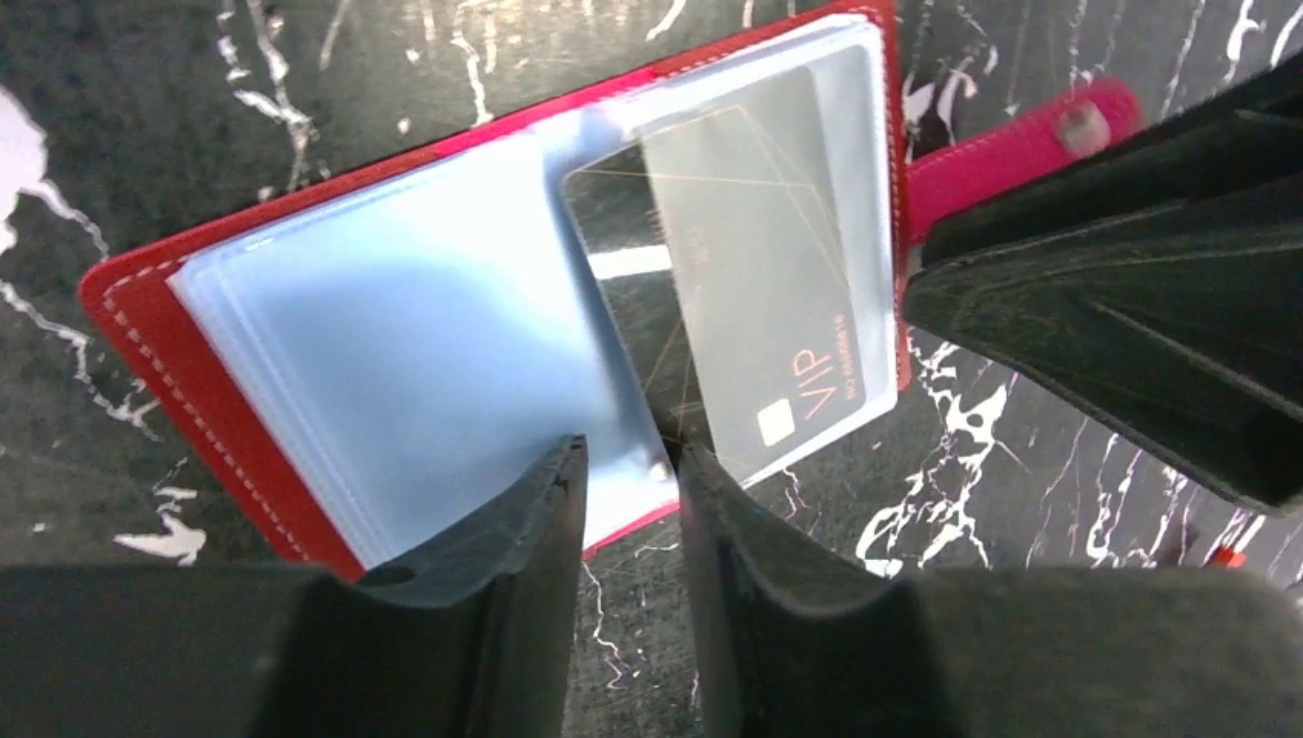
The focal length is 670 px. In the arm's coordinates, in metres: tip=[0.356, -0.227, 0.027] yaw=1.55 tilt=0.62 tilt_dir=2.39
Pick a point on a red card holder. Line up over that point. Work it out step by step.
Red card holder: pixel (128, 300)
Going straight down, the gripper lands at: (622, 447)
Offset right in the picture: about -0.084 m
Offset up in the picture: about 0.045 m
Picture right, in the arm's axes = (cos(yaw), sin(yaw)) = (cos(1.55), sin(1.55)) = (0.021, 1.000)
Picture up, in the arm's axes = (-sin(yaw), cos(yaw)) = (-1.000, 0.021)
Move = offset right * picture right + offset up * picture up = -0.084 * (0.021, 1.000) + 0.045 * (-1.000, 0.021) = (-0.047, -0.083) m
New position = tip + move = (0.356, -0.227) + (-0.047, -0.083) = (0.309, -0.310) m
Length of the move = sqrt((-0.047)^2 + (-0.083)^2) = 0.095 m
Lined up before the move (within 0.02 m)? 0.095 >= 0.02, so no
